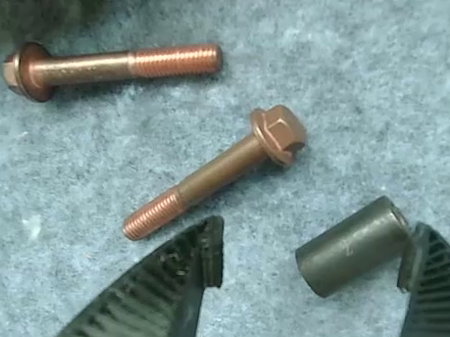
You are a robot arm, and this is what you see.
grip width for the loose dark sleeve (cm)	1.6
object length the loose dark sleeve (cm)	3.4
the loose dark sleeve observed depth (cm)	13.0
